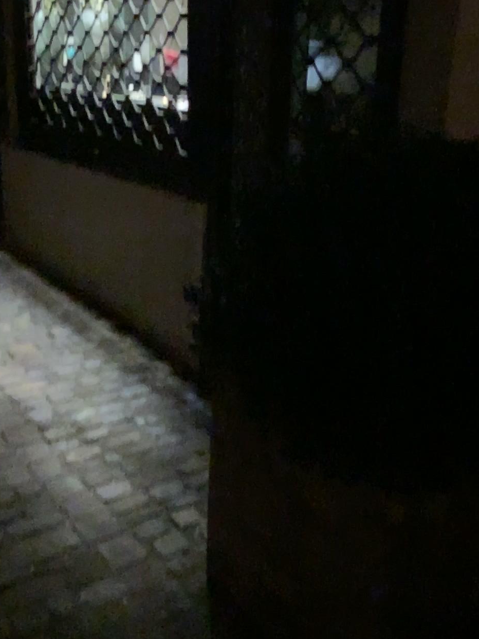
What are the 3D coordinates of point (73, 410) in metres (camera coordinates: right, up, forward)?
(-0.56, -0.31, 2.79)

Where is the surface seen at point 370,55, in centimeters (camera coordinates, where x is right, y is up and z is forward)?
(35, 70, 214)

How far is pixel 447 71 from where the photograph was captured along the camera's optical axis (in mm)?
2000

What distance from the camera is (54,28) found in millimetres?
3724

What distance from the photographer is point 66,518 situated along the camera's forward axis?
220 cm

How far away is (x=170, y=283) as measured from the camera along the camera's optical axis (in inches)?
126

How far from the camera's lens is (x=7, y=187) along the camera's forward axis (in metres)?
4.49

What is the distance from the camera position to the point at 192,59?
2822 millimetres

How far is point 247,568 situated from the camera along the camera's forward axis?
179 cm

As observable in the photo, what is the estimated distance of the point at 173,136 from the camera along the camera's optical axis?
3.08 metres

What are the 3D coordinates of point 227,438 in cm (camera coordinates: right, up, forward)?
(-2, -25, 171)

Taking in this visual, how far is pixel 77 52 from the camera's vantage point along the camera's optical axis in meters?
3.62
